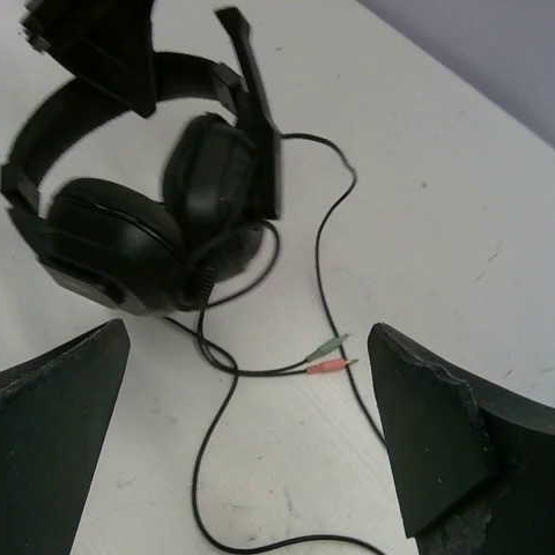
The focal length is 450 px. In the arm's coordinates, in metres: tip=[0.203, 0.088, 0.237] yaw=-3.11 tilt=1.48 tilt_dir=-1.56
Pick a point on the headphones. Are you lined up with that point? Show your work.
Headphones: at (121, 248)
Going straight down, the gripper lands at: (207, 473)
Offset right in the picture ≈ -0.056 m
Offset up in the picture ≈ 0.067 m
Picture right, in the arm's axes = (cos(yaw), sin(yaw)) = (cos(-3.11), sin(-3.11)) = (-1.000, -0.032)
Picture up, in the arm's axes = (-sin(yaw), cos(yaw)) = (0.032, -1.000)
Move = offset right × picture right + offset up × picture up = -0.056 × (-1.000, -0.032) + 0.067 × (0.032, -1.000) = (0.058, -0.065) m
Target = tip + move = (0.203, 0.088) + (0.058, -0.065) = (0.261, 0.023) m
Distance to move = √(0.058² + (-0.065)²) = 0.087 m
Lined up (within 0.02 m)? 0.087 ≥ 0.02, so no
